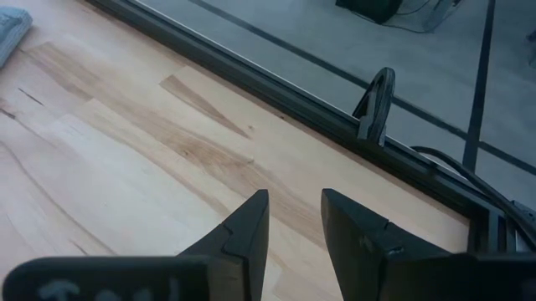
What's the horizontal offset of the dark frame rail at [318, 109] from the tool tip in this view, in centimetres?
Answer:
Right: 3.5 cm
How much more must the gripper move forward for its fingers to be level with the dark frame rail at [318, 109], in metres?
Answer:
0.155 m
